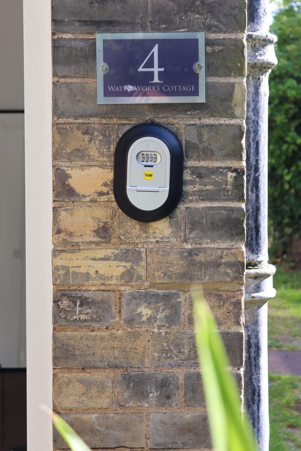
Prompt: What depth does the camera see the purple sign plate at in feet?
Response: Looks like 4.1 feet.

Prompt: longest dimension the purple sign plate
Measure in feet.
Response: I make the purple sign plate about 0.6 feet.

